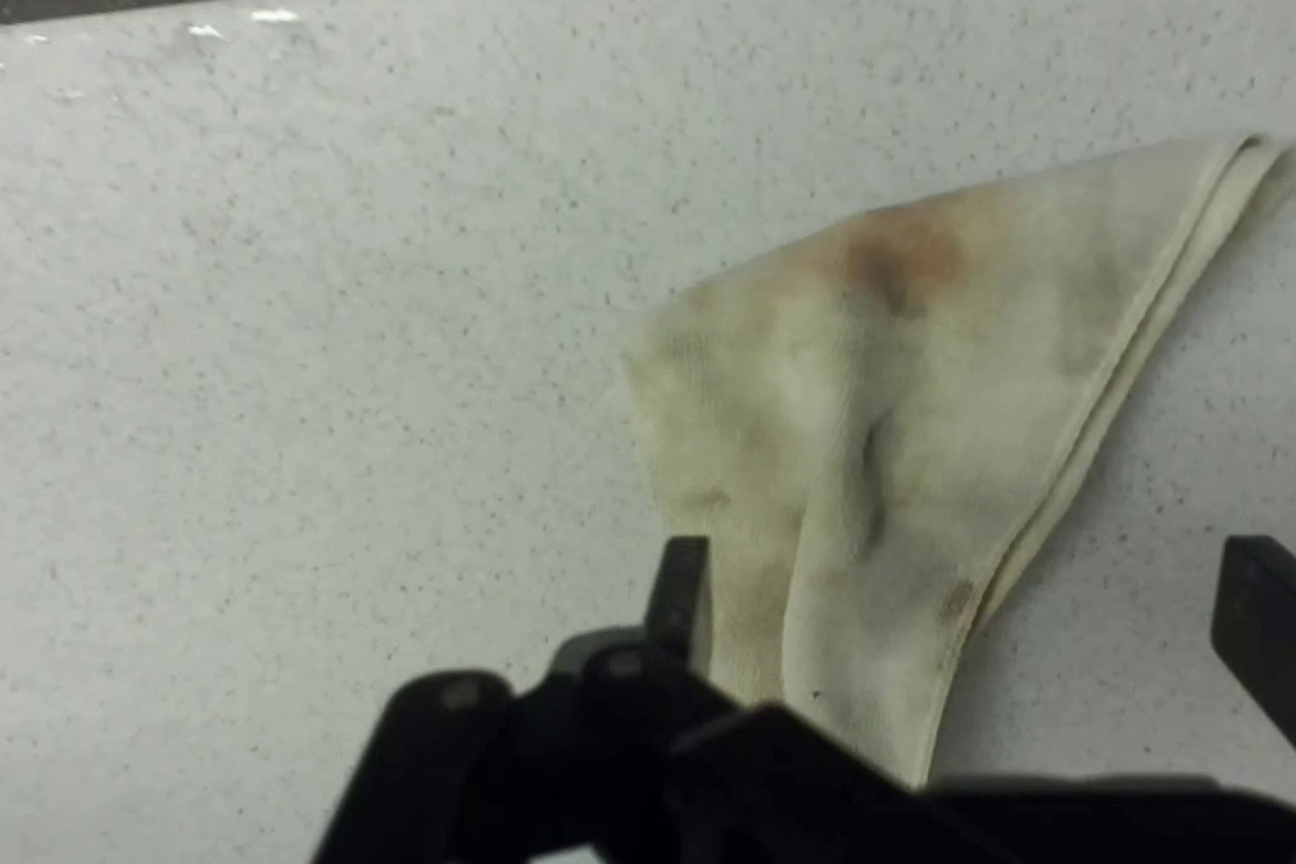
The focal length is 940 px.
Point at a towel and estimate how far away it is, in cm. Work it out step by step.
Location: (884, 375)
Endpoints: (737, 267), (1087, 466)
Span in the image = √((1087 - 737)² + (466 - 267)²) = 403 px
Real span ≈ 13.0 cm
Depth = focal length · real span / span in the image = 940 · 13.0 / 403 = 30.3 cm
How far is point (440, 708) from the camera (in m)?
0.104
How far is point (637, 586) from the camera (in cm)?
33.3
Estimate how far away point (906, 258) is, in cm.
29.1
